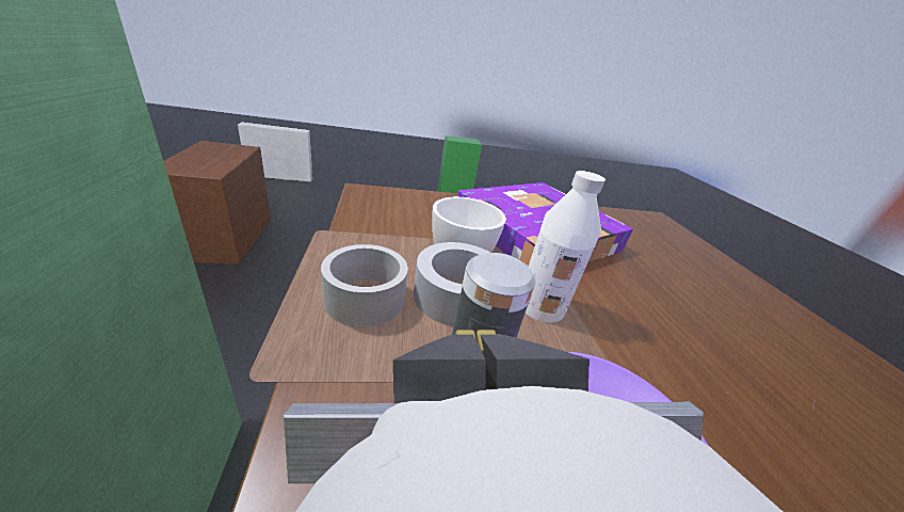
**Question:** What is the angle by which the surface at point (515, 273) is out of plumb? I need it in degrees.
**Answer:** 90

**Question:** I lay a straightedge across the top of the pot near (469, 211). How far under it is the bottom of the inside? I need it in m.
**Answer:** 0.063

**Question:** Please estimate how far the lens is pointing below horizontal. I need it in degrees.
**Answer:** 31

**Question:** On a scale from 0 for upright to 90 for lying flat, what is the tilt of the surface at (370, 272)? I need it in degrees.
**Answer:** 0

